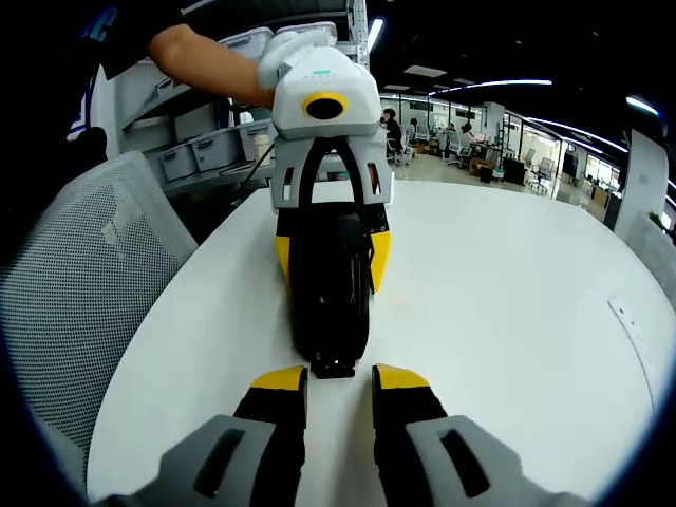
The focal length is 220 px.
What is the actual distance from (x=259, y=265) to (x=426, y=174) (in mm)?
3837

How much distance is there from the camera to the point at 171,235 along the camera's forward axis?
24.8 cm

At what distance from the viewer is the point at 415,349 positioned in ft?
0.46

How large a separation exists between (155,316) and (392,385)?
0.747 feet

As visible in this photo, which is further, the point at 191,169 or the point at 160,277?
the point at 191,169

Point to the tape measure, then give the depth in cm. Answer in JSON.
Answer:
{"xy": [330, 286], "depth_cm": 11.8}

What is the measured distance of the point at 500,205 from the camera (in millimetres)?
375

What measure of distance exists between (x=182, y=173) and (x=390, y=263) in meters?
1.55

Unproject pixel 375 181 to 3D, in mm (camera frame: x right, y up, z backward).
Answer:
(26, 61, -163)

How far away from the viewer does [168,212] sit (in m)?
0.24

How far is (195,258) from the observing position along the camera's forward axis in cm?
25.2

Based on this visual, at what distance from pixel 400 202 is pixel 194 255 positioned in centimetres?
33.6

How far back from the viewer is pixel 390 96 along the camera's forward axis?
15.403 ft

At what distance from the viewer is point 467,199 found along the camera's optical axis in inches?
15.45

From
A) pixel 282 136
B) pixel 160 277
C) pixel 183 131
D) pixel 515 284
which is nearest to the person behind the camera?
pixel 282 136

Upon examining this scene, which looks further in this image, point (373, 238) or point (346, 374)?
point (373, 238)

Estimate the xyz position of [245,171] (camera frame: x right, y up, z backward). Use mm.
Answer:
(-444, 412, -902)

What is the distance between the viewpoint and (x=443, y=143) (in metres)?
4.40
